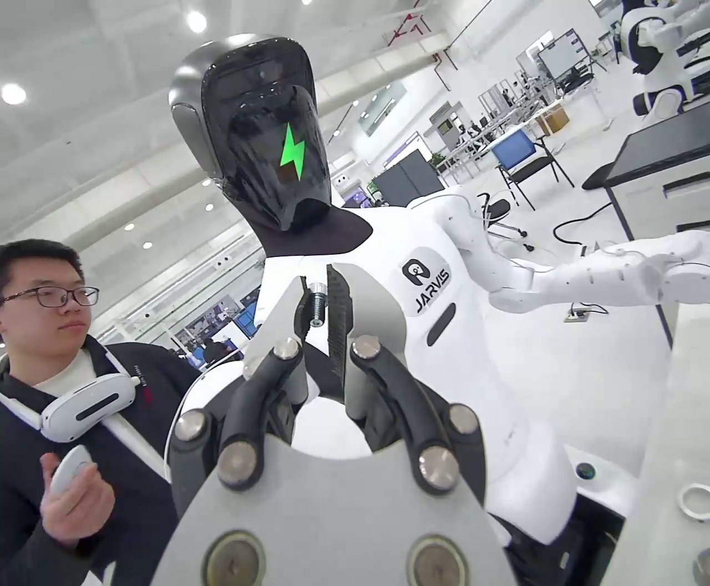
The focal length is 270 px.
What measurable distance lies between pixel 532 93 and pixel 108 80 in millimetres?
6081

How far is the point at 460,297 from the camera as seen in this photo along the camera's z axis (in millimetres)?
348

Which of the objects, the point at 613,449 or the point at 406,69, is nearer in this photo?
the point at 613,449

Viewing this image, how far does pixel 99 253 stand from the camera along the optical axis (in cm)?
424.2

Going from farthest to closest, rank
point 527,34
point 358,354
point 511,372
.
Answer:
point 527,34 → point 511,372 → point 358,354

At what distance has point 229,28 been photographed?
311.6cm

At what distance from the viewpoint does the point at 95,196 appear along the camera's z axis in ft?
11.345

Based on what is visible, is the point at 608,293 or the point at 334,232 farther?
the point at 608,293

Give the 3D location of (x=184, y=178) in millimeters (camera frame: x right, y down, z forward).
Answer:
(-2320, -1607, 3956)

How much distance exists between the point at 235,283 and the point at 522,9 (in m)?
7.619

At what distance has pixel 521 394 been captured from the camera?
1316mm

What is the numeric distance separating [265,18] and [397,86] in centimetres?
351.5

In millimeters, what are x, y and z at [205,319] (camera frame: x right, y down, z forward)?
(-2745, 709, 5452)

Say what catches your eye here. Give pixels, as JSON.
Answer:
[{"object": "small threaded metal bolt", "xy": [317, 304]}, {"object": "ring", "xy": [695, 500]}]

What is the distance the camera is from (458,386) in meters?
0.349

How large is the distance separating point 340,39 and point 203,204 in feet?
12.658

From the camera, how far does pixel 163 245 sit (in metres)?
5.144

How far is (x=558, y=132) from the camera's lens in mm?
3619
